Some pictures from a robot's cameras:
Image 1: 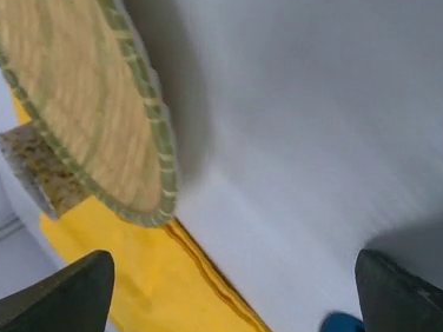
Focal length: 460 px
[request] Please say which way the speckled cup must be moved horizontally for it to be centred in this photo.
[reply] right
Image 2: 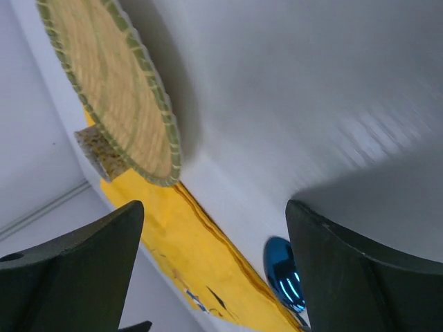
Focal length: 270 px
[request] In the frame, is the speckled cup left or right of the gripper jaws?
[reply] left
